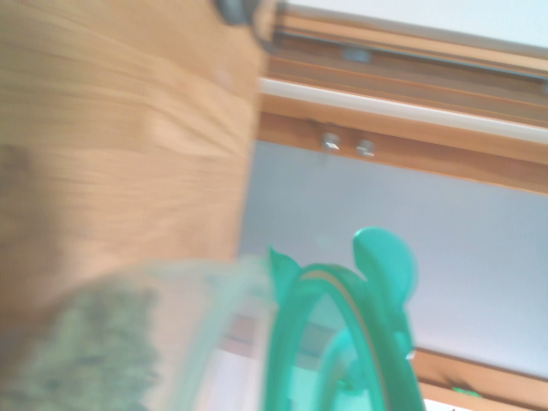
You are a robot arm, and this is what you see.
> So how far away from us is the spot at pixel x=527, y=233 in this picture in cm? Format: JSON
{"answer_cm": 112.7}
> Could you estimate how far the spot at pixel x=329, y=66 is from the camera in cm? Format: JSON
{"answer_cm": 94.9}
> Give me the range from the camera to the spot at pixel x=366, y=68. Report lengths in cm. Format: JSON
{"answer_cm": 94.3}
> As seen in the photo, which lies farther from the camera: the spot at pixel x=48, y=26 or the spot at pixel x=492, y=233? Format: JSON
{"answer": "spot at pixel x=492, y=233"}
> From where the camera is, is the spot at pixel x=373, y=92 the more distant one compared to the spot at pixel x=463, y=270? Format: JSON
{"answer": false}
> What is the distance between the spot at pixel x=492, y=233 and the spot at pixel x=48, y=26, measured point to point in cm? Format: JSON
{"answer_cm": 109.9}
> Say how far the spot at pixel x=329, y=66 is from the spot at pixel x=527, y=233. Report lengths in cm. Format: JSON
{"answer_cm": 57.4}
